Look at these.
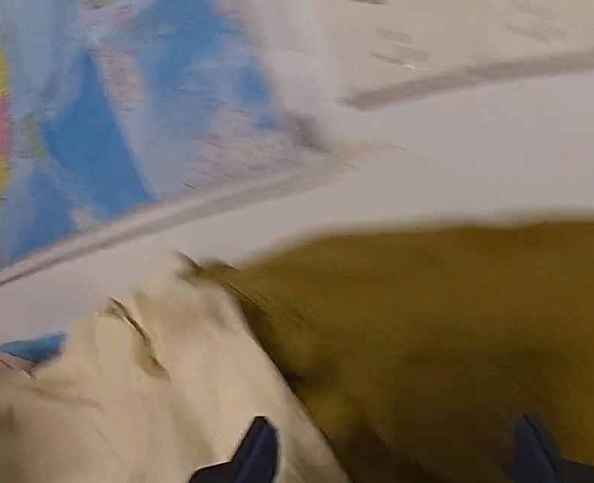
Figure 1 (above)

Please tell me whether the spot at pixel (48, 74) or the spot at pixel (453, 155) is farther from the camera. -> The spot at pixel (48, 74)
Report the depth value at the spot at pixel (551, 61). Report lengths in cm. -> 20.2cm
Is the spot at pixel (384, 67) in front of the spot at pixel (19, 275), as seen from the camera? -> Yep
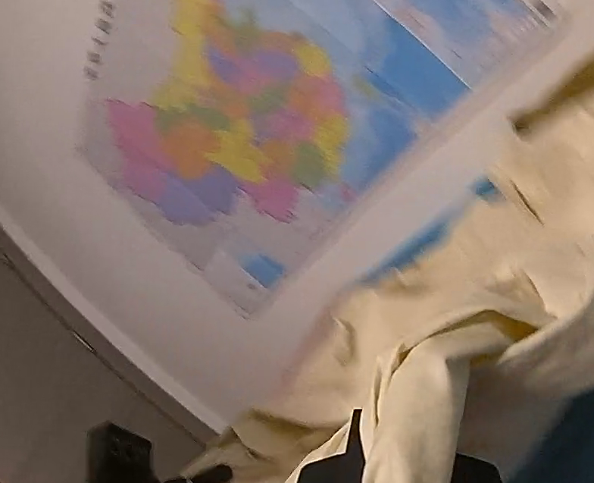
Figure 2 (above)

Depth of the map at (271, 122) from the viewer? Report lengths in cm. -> 74.1cm
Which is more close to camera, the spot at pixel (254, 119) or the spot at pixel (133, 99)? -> The spot at pixel (254, 119)
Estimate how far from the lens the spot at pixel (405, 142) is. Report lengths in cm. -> 61.9cm
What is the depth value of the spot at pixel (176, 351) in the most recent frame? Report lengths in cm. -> 143.8cm
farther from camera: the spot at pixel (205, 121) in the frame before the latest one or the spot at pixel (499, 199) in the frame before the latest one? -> The spot at pixel (205, 121) in the frame before the latest one
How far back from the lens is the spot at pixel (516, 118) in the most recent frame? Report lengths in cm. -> 47.6cm
